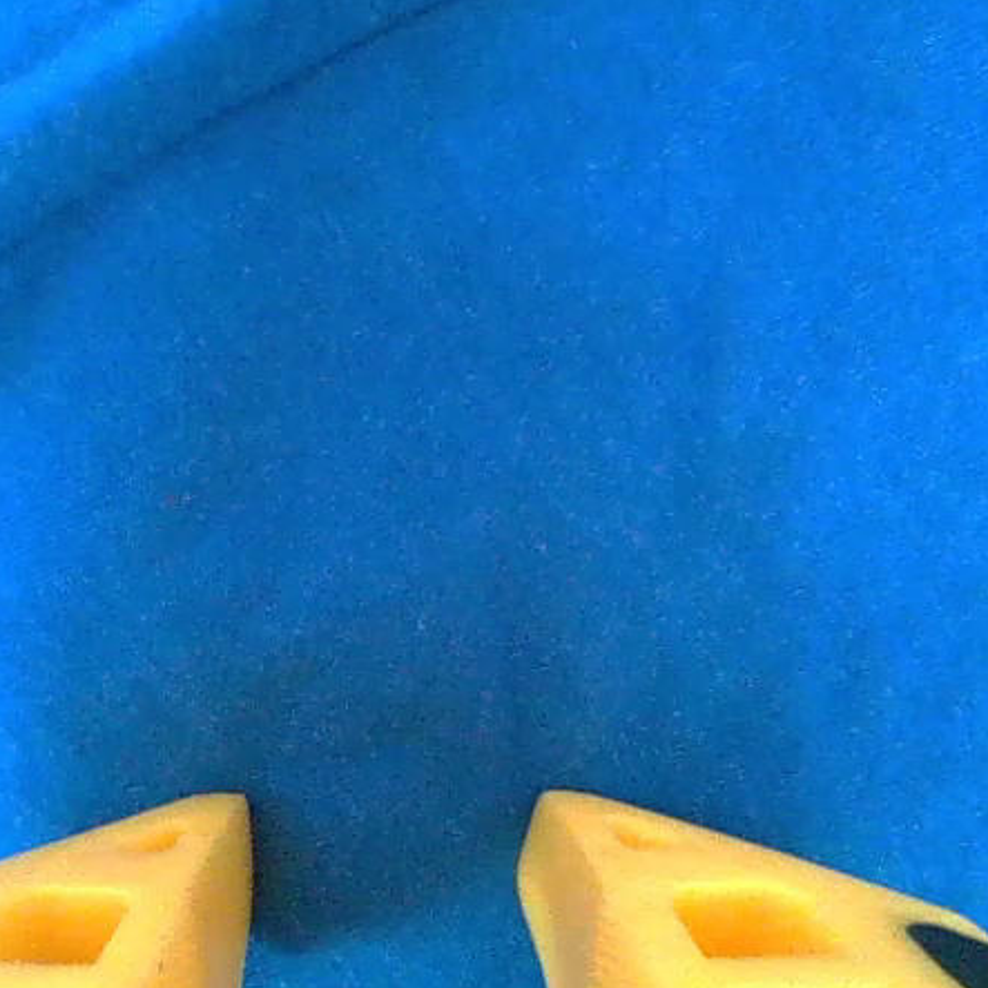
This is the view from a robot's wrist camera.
What is the up/down distance the TCP must travel in the tool frame to align with the plain blue cloth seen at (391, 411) in cm? 4.3 cm up
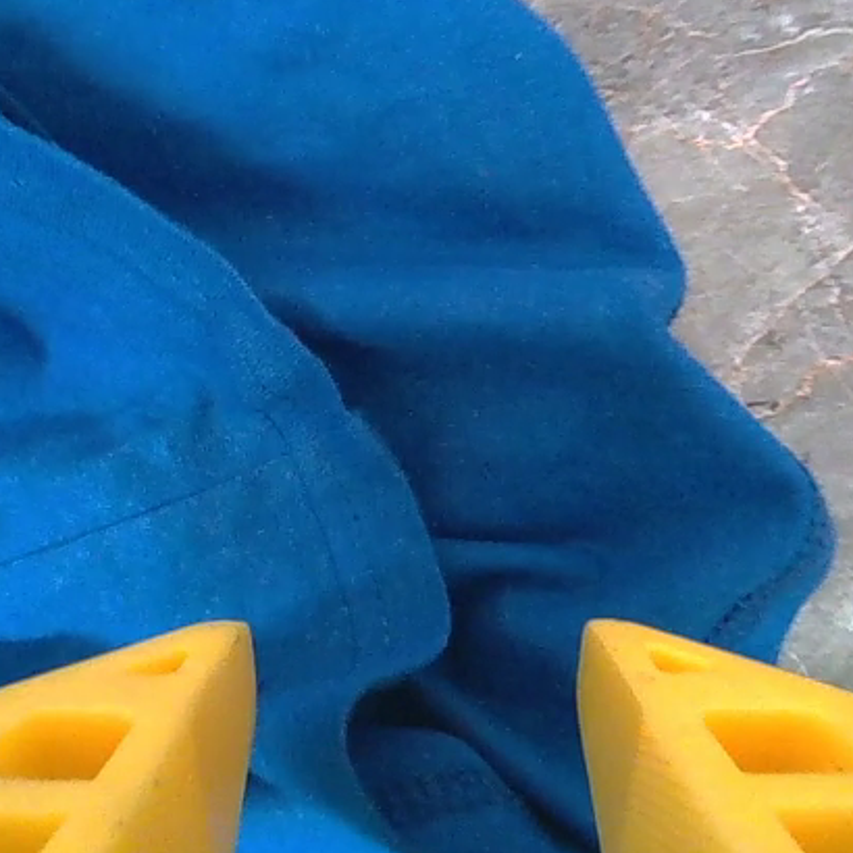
What is the up/down distance the TCP must travel in the tool frame to align with the fabric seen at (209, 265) in cm? 3.5 cm up
